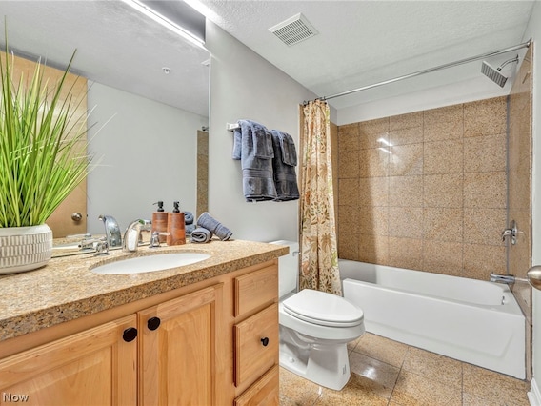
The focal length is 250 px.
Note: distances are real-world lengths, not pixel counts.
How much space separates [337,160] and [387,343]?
200 centimetres

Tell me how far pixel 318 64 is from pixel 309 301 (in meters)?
1.88

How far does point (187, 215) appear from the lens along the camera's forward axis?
56.0 inches

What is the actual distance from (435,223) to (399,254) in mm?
482

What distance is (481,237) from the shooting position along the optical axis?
2.21 meters

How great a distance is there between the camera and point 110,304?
1.89 feet

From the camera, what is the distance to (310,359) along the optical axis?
159cm

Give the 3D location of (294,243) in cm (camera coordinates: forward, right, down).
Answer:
(207, 20, 34)

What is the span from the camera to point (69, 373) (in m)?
0.53

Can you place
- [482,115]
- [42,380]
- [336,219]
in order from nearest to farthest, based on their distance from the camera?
[42,380] < [482,115] < [336,219]

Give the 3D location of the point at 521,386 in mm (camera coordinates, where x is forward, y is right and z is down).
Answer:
(1459, 1511, 1103)

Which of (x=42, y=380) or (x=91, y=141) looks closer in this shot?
(x=42, y=380)

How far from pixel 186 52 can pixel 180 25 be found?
150 millimetres

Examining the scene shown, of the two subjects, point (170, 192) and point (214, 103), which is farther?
point (214, 103)

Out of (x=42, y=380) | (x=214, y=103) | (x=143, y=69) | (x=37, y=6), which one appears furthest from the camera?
(x=214, y=103)

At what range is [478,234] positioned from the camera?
7.29ft

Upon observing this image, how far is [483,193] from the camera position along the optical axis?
7.25ft

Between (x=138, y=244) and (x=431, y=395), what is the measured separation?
1.82 m

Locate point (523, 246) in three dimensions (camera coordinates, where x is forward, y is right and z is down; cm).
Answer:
(155, 162, 28)

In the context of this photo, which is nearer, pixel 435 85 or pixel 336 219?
pixel 435 85

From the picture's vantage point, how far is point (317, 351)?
61.6 inches

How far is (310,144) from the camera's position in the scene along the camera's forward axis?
243cm

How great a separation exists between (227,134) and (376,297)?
176 centimetres
